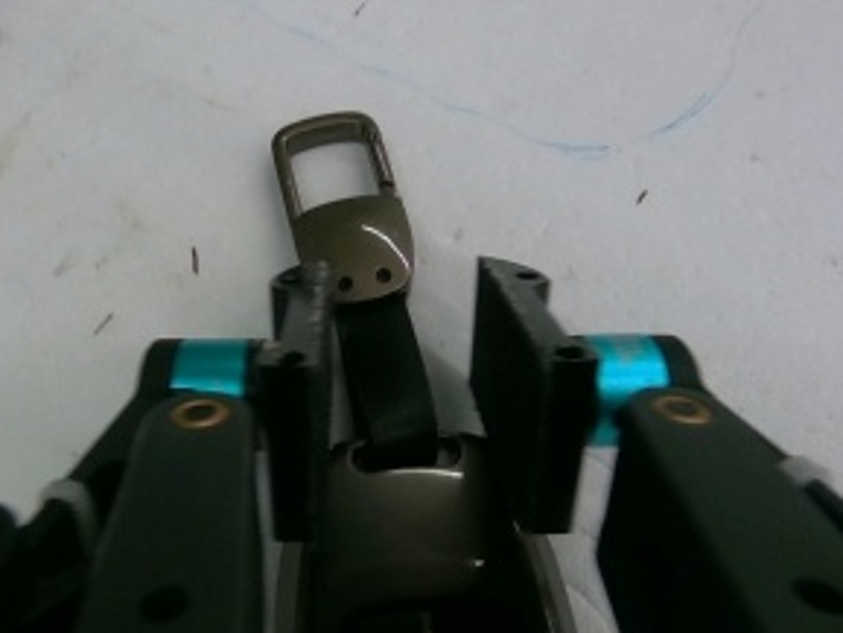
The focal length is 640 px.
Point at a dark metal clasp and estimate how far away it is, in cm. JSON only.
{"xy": [351, 231], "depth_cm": 10.6}
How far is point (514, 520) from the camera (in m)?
0.084
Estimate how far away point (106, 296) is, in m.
0.117
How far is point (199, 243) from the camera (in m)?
0.120
